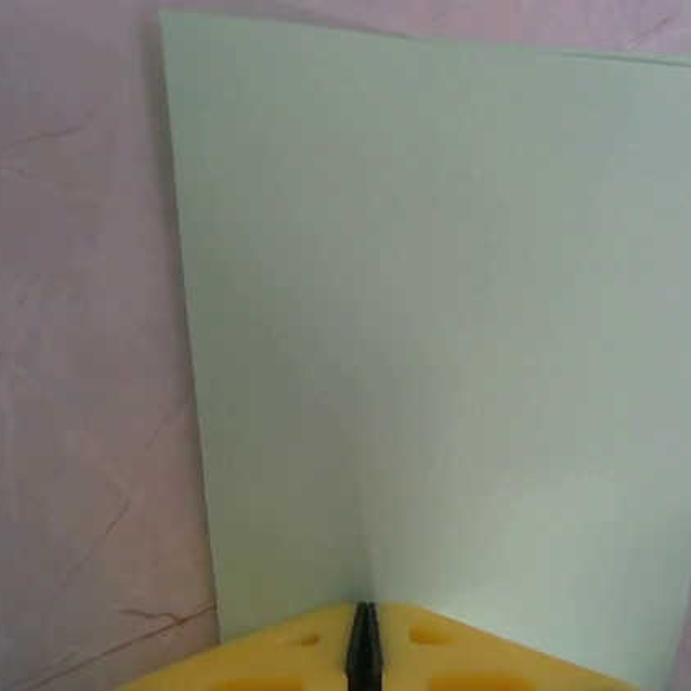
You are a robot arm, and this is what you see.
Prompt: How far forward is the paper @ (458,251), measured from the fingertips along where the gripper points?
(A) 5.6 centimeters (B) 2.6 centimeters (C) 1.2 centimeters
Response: C

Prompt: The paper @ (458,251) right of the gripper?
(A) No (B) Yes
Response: B

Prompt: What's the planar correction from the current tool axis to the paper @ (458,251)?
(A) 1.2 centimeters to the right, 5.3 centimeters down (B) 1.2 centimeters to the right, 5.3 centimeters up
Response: B

